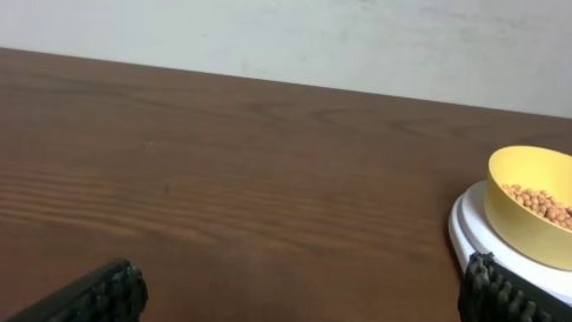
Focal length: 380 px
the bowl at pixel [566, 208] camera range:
32.8 cm.
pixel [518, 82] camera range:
59.6 cm.
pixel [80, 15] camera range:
56.2 cm.
